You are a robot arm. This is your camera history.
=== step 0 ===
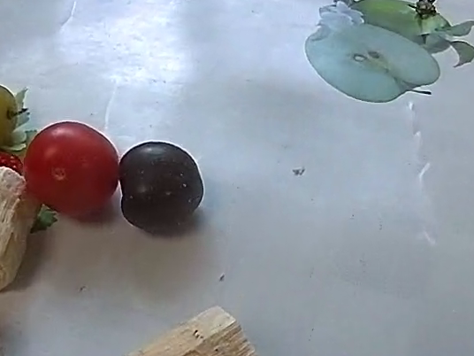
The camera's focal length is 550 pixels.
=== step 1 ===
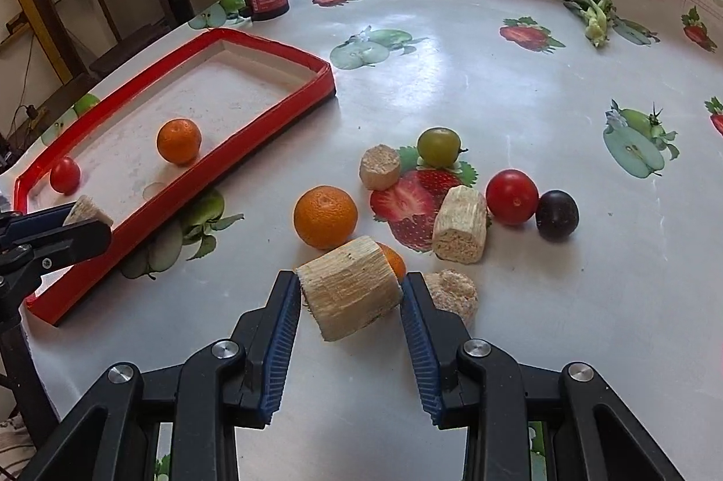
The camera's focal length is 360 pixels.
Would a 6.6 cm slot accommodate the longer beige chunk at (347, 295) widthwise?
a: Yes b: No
a
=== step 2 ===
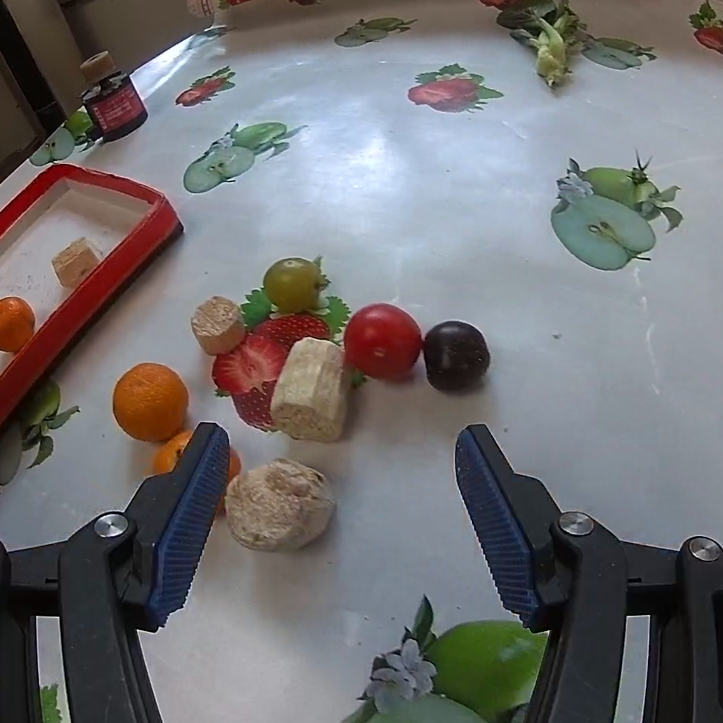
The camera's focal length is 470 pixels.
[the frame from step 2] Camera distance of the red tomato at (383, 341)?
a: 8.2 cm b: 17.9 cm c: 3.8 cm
b
